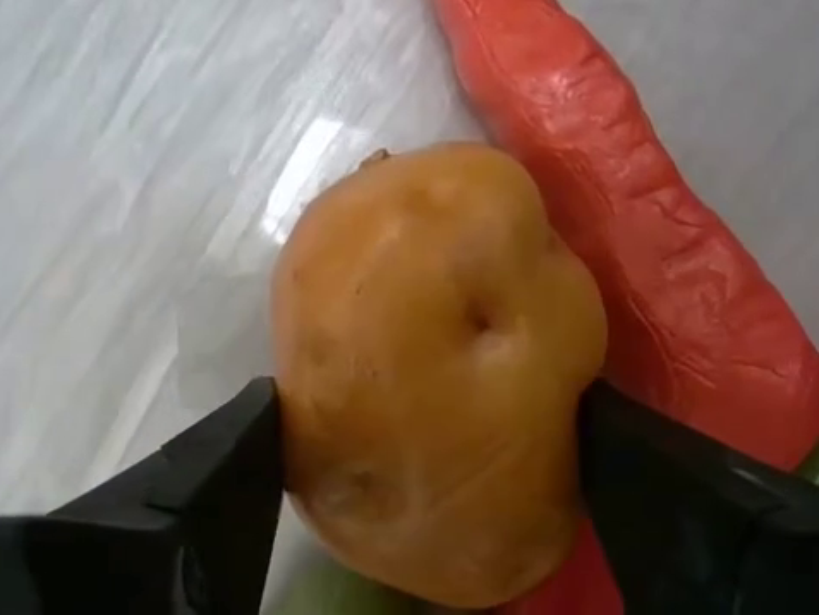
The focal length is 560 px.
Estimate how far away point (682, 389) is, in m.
0.114
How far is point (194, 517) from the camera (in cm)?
6.2
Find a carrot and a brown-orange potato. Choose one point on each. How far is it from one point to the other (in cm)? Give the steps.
Carrot: at (648, 255), depth ~ 11.4 cm
Brown-orange potato: at (423, 356), depth ~ 8.7 cm
Offset in the image plane ~ 5.2 cm
Depth offset = 11.4 - 8.7 = 2.7 cm
Total distance = sqrt(offset in the image plane**2 + depth offset**2) = sqrt(5.2**2 + 2.7**2) = 5.9 cm
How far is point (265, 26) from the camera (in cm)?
13.2
